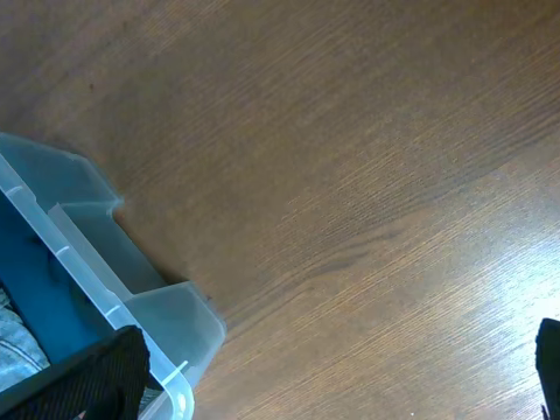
In the gripper's forward direction, the gap from the tips to the container at (56, 188) measures 0.19 metres.
To be in line with the container at (56, 188), the fingertips should slide 0.20 metres left.
